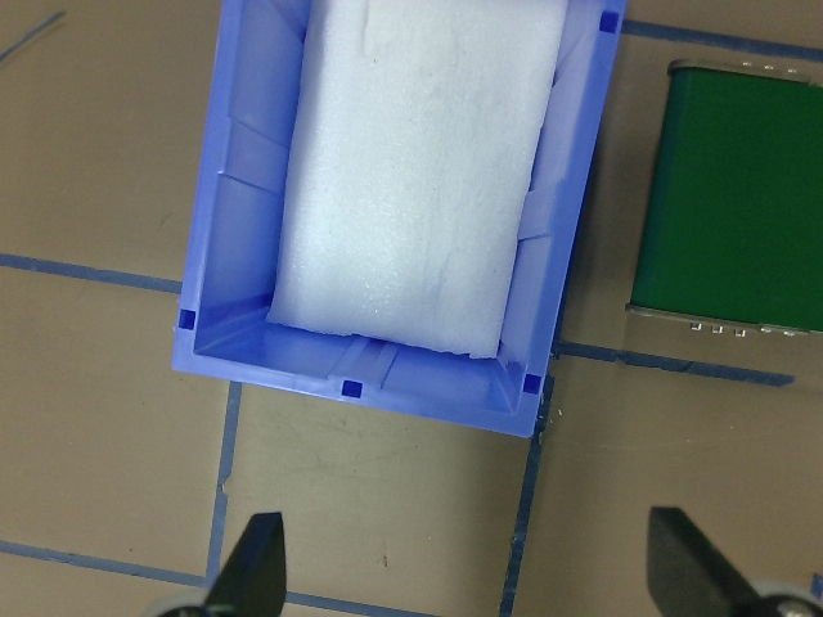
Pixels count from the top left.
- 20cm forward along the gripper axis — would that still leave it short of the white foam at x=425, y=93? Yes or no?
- yes
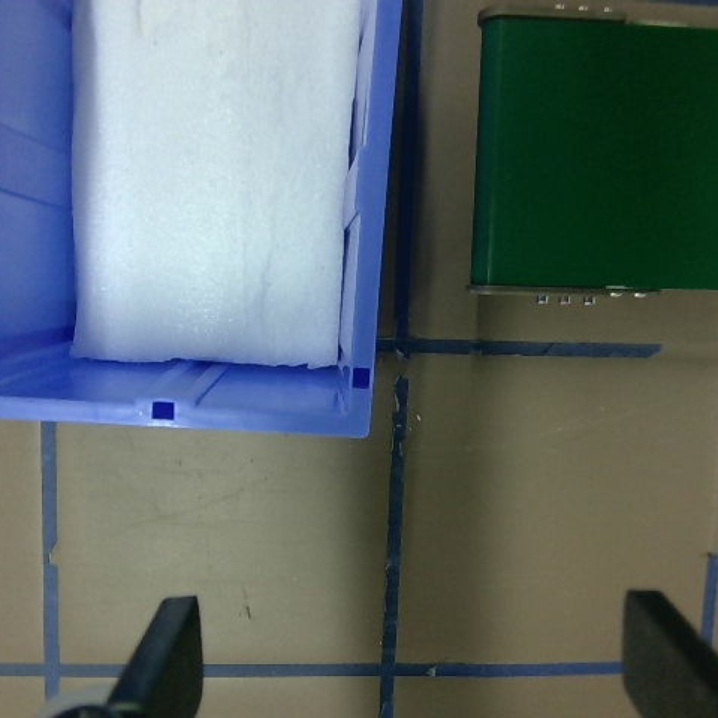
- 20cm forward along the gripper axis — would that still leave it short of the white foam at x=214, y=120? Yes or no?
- yes
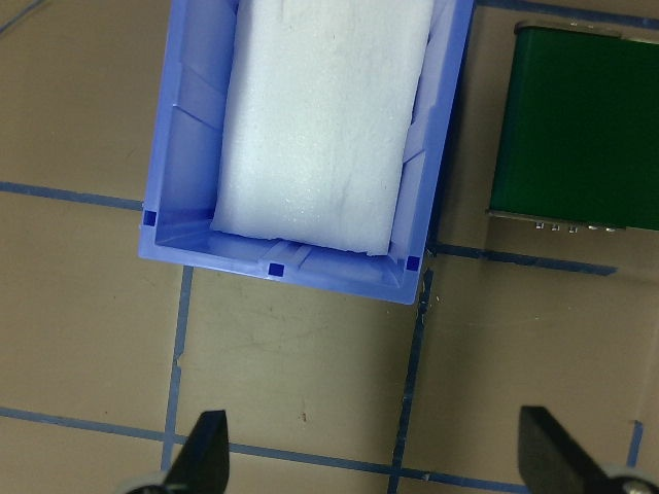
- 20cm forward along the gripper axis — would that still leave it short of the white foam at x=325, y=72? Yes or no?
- yes
